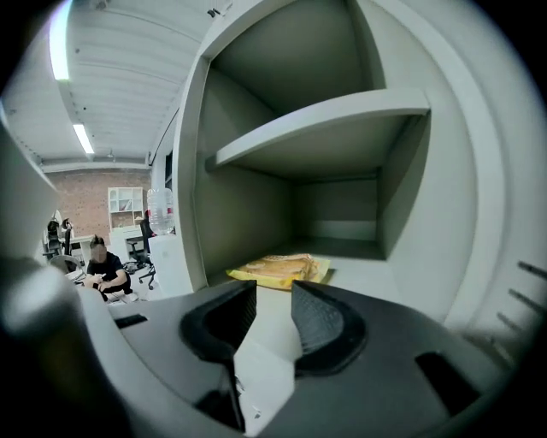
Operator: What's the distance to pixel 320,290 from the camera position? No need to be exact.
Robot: roughly 3in
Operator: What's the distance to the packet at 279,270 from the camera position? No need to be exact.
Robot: roughly 7in
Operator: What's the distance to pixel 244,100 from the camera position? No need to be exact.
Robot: roughly 10in
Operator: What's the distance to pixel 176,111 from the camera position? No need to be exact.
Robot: roughly 56in
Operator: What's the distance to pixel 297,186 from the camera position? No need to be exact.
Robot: roughly 19in
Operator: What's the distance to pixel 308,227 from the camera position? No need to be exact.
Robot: roughly 19in
